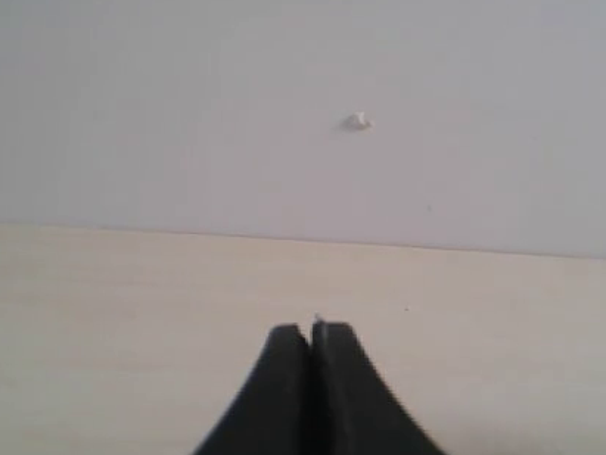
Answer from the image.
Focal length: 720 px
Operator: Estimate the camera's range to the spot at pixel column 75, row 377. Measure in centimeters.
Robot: Approx. 43.5 cm
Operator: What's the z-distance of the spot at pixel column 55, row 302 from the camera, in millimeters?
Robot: Approx. 506 mm
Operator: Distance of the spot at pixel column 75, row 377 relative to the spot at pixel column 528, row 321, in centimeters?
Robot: Approx. 32.8 cm
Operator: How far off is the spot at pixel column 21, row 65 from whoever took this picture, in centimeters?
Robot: Approx. 54.3 cm
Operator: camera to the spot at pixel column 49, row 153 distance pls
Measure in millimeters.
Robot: Approx. 580 mm
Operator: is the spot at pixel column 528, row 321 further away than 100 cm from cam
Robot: No
